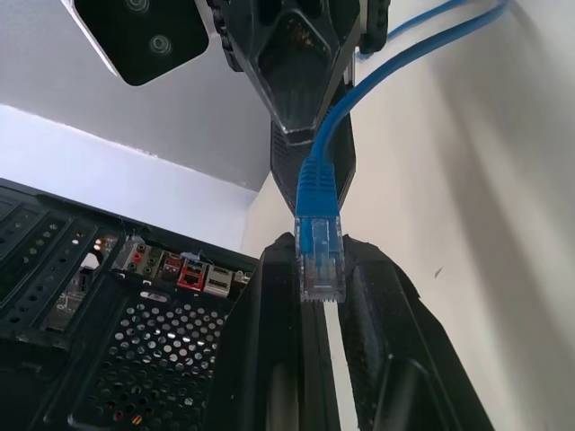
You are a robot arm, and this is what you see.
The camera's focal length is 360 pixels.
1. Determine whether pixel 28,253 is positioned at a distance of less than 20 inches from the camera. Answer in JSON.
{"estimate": true}
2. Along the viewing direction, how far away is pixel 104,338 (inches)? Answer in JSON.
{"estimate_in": 9.7}
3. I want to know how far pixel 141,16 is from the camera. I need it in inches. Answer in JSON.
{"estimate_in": 5.1}
